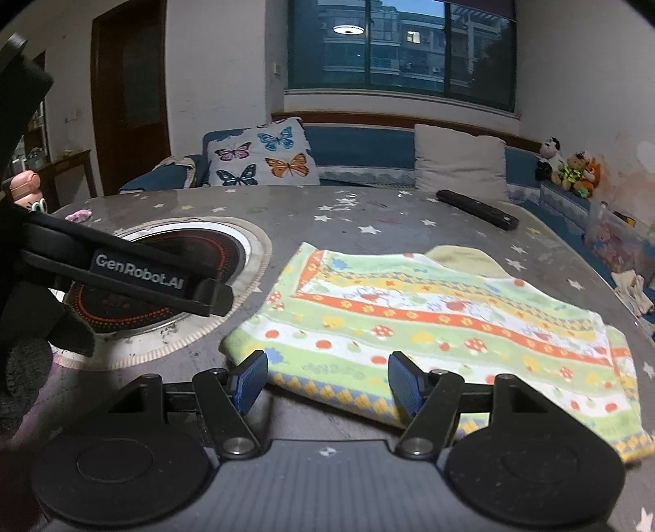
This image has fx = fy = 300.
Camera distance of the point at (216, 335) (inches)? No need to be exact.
9

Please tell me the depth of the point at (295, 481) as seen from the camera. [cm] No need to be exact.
5

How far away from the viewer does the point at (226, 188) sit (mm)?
585

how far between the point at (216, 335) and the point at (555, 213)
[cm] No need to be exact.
197

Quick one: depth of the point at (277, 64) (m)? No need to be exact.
1.90

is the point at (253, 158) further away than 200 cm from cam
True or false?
false

